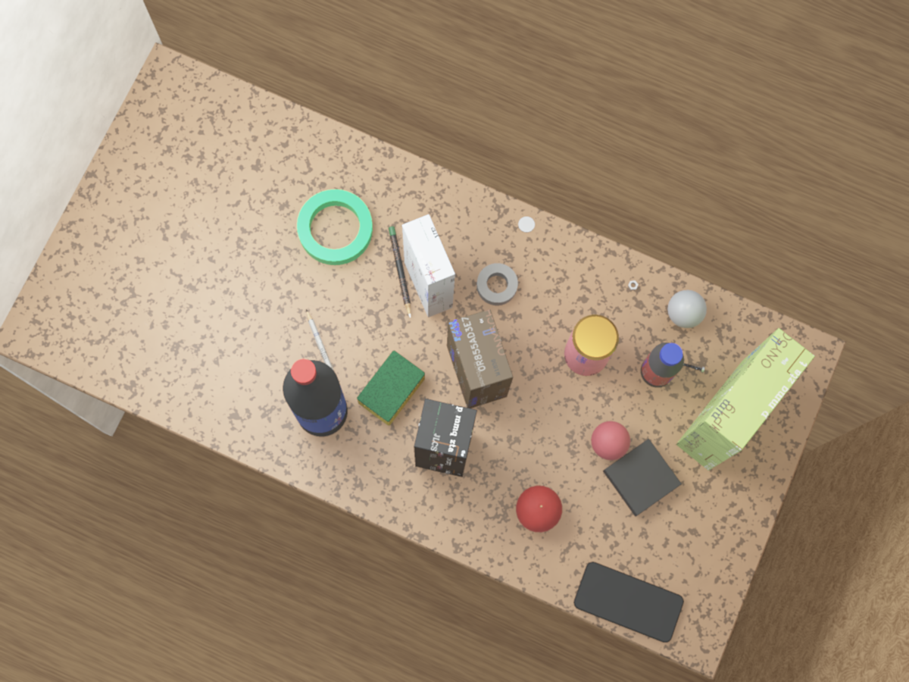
Determine the distance from the phone @ column 629, row 602 to the spot at column 476, row 160. (Unit: m) Answer: Roughly 1.28 meters
What's the 3D distance the box @ column 641, row 477 to the pencil @ column 318, row 340, in m? Answer: Roughly 0.51 meters
Looking at this photo, what's the depth of the box @ column 641, row 477, in m? Answer: Roughly 1.93 meters
What is the distance between the camera and the phone @ column 629, row 602, in m? Answer: Roughly 1.91 meters
Say whether the spot at column 698, row 297 is located less than 0.88 meters from the camera that shot this. Answer: Nope
